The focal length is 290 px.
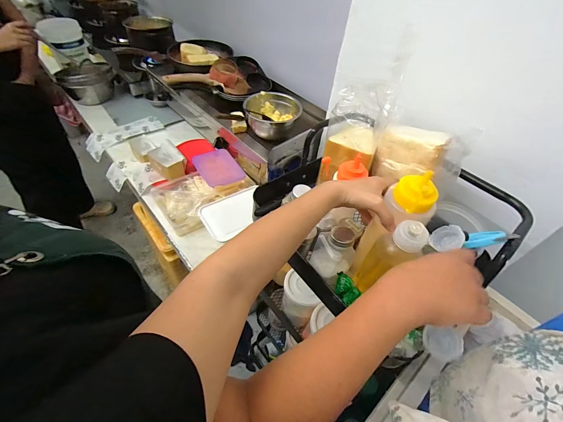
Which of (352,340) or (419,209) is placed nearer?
(352,340)

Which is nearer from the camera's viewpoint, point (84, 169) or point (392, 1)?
point (392, 1)

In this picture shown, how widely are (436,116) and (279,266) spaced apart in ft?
1.902

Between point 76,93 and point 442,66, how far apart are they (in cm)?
125.1

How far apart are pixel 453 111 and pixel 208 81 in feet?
2.433

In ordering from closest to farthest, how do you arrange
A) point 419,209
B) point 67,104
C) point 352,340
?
point 352,340 → point 419,209 → point 67,104

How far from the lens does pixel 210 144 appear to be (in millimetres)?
997

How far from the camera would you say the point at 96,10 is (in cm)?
148.8

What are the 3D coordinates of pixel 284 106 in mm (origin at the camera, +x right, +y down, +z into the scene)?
(10, -332, 910)

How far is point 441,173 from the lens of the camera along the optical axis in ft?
1.610

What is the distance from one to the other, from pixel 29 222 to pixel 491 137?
824 millimetres

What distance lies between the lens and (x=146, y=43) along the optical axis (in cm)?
115.4

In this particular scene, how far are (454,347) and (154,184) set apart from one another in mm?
853

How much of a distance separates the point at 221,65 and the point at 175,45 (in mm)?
261

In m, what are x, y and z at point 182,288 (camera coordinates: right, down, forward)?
(-0.087, 0.068, 0.252)

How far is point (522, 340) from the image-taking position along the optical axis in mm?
321

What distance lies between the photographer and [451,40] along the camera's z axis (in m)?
0.608

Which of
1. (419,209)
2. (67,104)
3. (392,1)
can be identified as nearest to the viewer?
(419,209)

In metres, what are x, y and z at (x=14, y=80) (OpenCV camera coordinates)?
(-0.967, -0.472, 1.034)

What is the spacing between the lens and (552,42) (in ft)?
1.668

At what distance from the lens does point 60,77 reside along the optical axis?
113.4cm

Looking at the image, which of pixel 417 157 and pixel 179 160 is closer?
pixel 417 157

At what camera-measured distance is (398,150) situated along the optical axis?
506 millimetres
